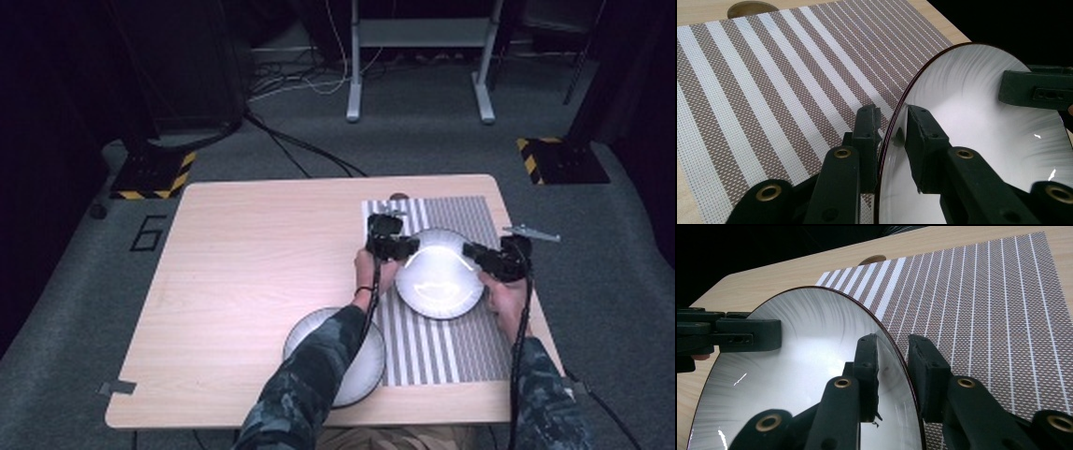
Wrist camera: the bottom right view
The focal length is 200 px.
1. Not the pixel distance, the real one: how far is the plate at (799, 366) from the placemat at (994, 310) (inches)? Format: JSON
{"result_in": 6.7}
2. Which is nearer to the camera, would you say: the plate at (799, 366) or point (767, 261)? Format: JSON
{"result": "plate at (799, 366)"}
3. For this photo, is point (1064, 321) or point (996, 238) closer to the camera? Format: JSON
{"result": "point (1064, 321)"}
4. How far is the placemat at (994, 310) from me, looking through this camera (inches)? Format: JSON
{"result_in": 6.8}
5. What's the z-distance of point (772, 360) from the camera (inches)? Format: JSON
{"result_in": 6.6}
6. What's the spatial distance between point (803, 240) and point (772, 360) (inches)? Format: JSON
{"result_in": 61.1}
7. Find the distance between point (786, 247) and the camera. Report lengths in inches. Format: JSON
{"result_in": 57.3}
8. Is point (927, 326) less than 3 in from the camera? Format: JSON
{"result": false}
